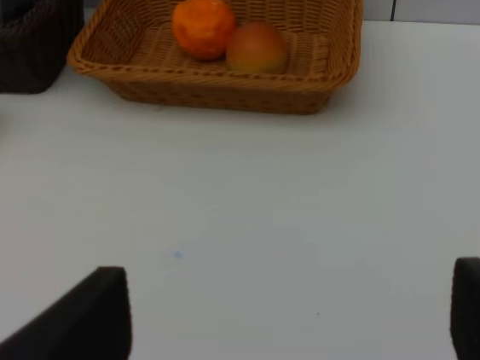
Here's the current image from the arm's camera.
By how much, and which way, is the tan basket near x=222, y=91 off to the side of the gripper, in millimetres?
56 millimetres to the left

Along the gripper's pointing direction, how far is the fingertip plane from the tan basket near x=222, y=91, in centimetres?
about 42.0 centimetres

